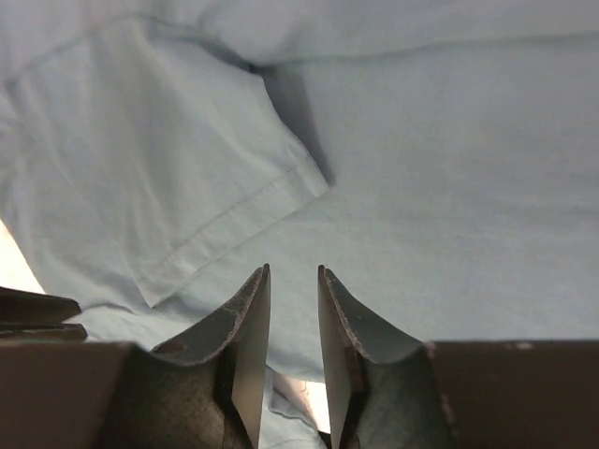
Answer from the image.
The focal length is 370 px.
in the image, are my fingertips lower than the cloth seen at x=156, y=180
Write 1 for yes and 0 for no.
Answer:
1
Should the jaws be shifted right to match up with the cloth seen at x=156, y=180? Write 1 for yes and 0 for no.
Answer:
0
